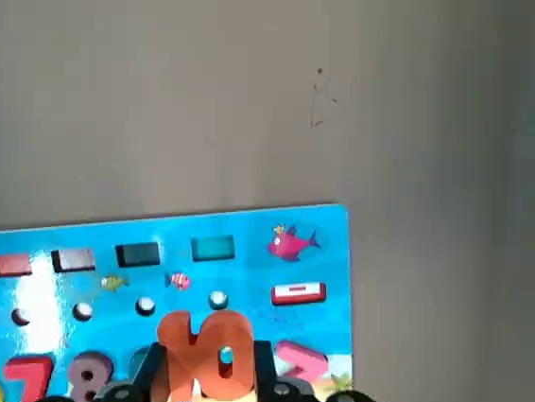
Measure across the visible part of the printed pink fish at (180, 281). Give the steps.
True size ≈ 1.5 cm
Opposite edges: (165, 281), (190, 281)
Size in the image = 190 - 165 = 25 px
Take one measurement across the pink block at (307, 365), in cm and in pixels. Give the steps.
True size ≈ 3.1 cm
Opposite edges: (279, 356), (325, 371)
Size in the image = √((325 - 279)² + (371 - 356)²) = 48 px
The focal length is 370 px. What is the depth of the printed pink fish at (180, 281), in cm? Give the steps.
Depth = focal length × true size / size in the image = 370 × 1.5 / 25 = 22.2 cm
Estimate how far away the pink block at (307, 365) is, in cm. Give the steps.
Depth = focal length × true size / size in the image = 370 × 3.1 / 48 = 23.9 cm
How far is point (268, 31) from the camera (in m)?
0.201
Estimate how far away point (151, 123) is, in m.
0.209
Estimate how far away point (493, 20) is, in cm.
20.3
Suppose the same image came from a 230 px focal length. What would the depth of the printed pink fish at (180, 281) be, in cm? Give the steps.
Depth = focal length × true size / size in the image = 230 × 1.5 / 25 = 13.8 cm
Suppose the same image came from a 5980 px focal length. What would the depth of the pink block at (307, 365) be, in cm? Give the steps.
Depth = focal length × true size / size in the image = 5980 × 3.1 / 48 = 386.2 cm
